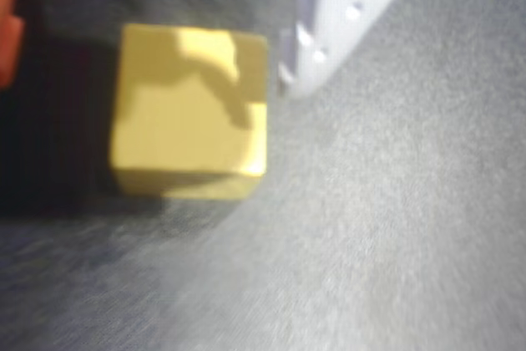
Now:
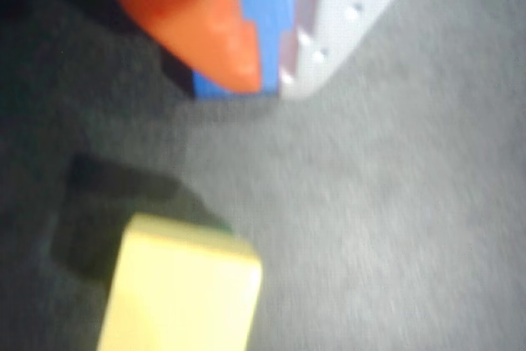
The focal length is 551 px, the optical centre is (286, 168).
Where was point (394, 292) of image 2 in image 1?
out of view
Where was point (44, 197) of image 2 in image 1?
out of view
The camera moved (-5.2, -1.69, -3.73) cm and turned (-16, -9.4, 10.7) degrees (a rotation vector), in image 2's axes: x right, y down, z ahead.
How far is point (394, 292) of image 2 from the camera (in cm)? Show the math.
Same point in image 1: out of view, so can't triangulate
Depth ~ 11.8 cm
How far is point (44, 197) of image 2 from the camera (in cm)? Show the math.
Same point in image 1: out of view, so can't triangulate
Depth ~ 11.5 cm
